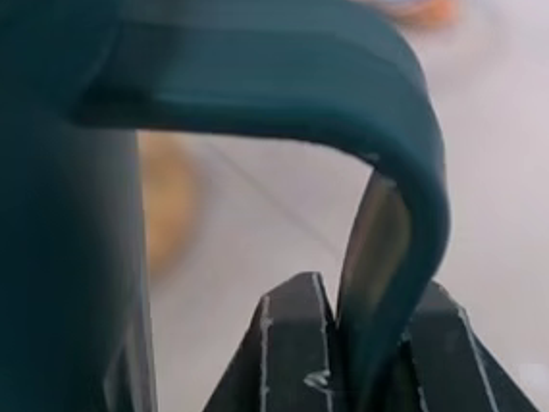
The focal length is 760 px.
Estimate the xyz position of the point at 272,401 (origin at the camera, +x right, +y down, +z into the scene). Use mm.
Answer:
(0, 17, 66)

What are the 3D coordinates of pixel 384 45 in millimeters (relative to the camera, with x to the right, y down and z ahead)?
(10, -14, 66)

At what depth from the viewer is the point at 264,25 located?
0.06m

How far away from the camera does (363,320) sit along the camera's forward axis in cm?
7.2

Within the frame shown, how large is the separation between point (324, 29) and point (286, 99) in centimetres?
1.0

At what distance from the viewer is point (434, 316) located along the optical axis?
0.07 meters

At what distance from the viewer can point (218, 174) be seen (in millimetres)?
305

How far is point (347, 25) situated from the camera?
0.218 ft

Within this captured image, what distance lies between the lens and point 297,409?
0.07m

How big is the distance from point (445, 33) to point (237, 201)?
18.7 centimetres

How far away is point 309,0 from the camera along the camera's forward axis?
0.07 meters

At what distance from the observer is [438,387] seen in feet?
0.22

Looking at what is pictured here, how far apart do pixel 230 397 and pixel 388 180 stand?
0.03 m

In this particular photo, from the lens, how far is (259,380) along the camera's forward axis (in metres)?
0.07

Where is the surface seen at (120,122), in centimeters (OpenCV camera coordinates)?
(-1.2, -0.7, 6.0)
